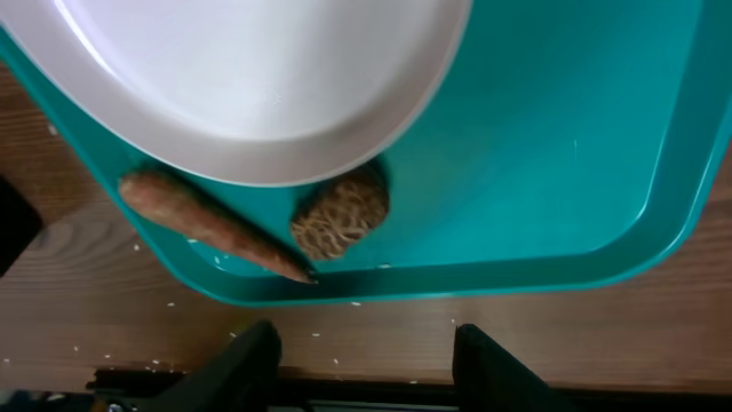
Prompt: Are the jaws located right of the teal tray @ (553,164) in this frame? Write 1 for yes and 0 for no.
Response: 0

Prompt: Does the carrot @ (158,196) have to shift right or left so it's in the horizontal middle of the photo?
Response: right

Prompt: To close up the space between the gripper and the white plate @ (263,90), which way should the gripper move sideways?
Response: left

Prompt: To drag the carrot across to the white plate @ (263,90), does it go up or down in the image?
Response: up

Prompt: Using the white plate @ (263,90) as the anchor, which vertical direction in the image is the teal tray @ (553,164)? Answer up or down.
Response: down

